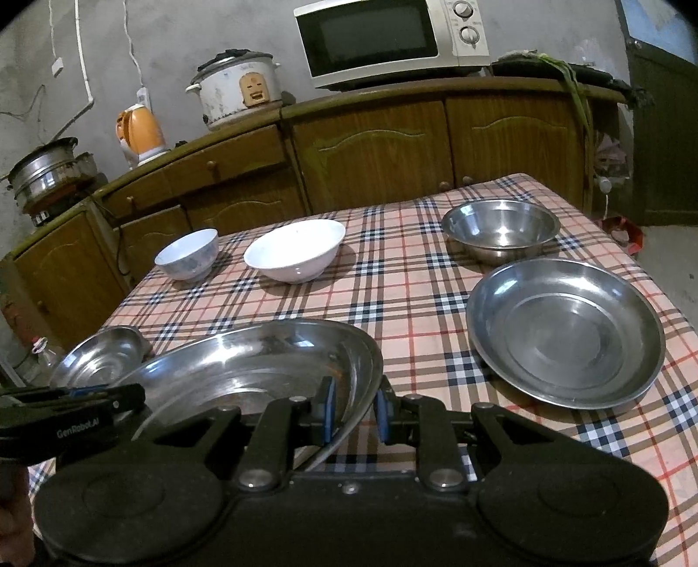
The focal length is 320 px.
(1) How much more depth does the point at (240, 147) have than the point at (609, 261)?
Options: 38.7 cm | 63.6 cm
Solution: 38.7 cm
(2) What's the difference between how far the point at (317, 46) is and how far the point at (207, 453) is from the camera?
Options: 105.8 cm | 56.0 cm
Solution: 56.0 cm
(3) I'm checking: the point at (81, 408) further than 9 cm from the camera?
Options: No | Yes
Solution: Yes
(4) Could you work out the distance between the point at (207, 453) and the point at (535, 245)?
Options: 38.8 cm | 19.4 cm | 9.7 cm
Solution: 38.8 cm
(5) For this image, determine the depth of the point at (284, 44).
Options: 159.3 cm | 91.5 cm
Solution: 91.5 cm
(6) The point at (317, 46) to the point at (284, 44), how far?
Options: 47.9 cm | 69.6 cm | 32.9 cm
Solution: 47.9 cm
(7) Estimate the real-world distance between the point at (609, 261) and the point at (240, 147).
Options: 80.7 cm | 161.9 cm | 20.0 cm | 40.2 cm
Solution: 80.7 cm
